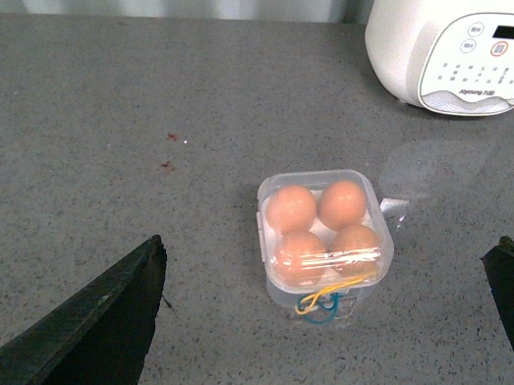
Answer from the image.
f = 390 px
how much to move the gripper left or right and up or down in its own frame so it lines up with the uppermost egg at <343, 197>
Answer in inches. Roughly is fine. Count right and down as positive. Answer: 1, 5
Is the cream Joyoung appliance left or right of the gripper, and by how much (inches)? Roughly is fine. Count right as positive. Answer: 7
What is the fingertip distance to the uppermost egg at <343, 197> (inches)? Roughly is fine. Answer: 9
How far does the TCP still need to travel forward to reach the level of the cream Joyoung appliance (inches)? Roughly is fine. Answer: 14
